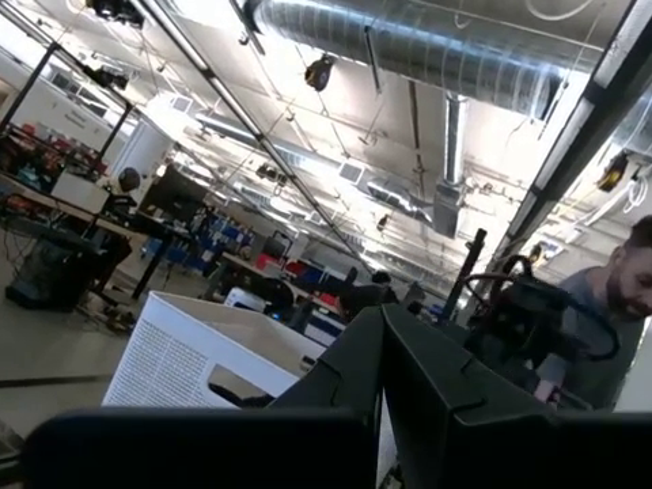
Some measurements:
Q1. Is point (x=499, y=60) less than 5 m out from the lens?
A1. yes

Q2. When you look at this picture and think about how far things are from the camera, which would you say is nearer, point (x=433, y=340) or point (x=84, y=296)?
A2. point (x=433, y=340)

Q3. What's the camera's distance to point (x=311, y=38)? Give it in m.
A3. 2.85

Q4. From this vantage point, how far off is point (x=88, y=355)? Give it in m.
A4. 3.40

